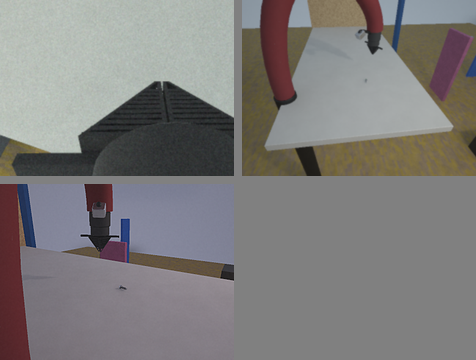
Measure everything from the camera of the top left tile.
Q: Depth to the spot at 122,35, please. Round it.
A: 22 centimetres
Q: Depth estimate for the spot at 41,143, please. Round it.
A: 32 centimetres
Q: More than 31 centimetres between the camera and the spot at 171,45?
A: no
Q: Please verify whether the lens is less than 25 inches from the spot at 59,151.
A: yes
